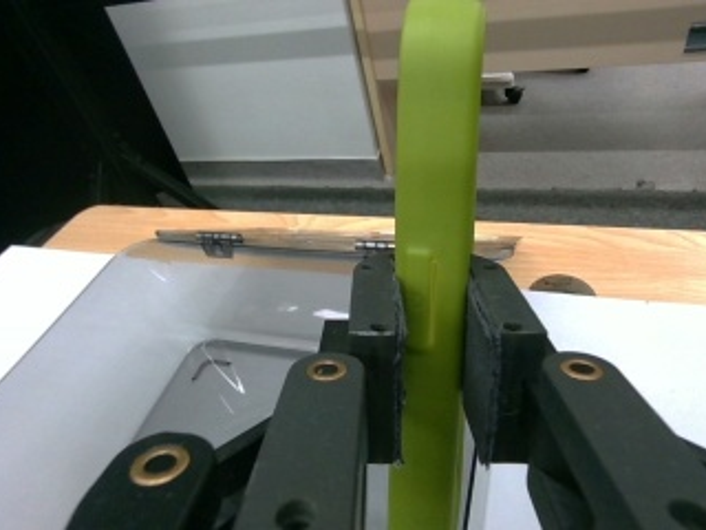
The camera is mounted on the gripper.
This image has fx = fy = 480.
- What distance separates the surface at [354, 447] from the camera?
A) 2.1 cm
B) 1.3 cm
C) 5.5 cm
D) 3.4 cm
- C)
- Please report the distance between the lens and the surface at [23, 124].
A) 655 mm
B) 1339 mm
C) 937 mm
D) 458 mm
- B)
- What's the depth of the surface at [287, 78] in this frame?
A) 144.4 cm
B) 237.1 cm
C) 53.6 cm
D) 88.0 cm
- A)
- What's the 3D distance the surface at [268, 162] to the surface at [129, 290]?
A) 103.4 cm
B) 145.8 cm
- B)
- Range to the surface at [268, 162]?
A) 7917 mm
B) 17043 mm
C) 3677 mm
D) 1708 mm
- D)
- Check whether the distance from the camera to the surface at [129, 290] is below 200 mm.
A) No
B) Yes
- A)
